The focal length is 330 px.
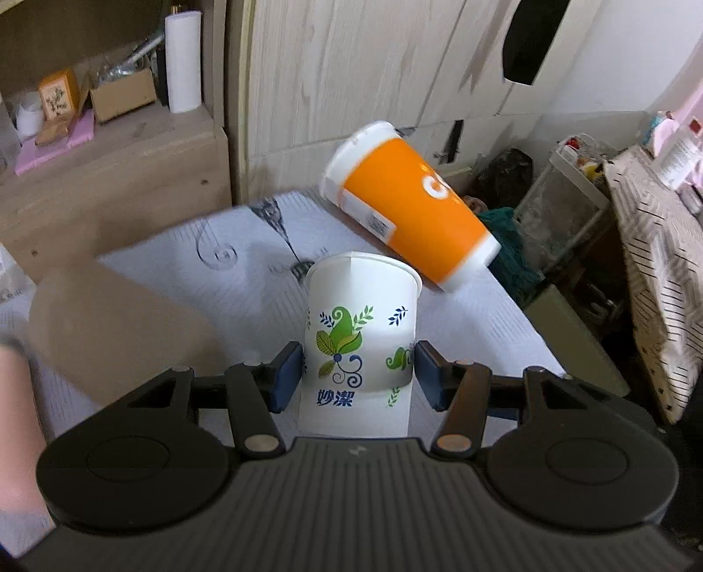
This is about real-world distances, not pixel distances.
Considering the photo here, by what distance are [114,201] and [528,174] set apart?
1232mm

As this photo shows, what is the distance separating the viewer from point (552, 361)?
0.258 m

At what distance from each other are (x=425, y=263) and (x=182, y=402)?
0.671 ft

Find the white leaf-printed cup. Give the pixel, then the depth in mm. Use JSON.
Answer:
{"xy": [358, 343], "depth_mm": 132}

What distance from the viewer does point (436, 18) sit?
43.5 centimetres

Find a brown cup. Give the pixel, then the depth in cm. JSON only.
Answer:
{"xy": [114, 326], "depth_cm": 12.0}

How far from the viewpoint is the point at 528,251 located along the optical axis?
0.914 metres

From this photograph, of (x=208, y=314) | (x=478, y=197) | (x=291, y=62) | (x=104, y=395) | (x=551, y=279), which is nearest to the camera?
(x=104, y=395)

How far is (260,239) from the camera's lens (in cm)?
25.6

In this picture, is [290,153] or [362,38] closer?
[362,38]

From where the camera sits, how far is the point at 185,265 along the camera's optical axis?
226 millimetres

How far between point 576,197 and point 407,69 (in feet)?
2.015

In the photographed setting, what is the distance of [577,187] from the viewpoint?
744 mm

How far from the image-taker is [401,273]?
0.148 metres

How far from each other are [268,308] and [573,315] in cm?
83.7

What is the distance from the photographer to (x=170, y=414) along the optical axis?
0.062 m

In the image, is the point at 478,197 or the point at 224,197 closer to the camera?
the point at 224,197

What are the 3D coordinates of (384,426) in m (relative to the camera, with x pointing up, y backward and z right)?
(-0.065, -0.127, 0.012)

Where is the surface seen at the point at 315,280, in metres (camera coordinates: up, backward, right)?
(-0.004, -0.149, -0.018)
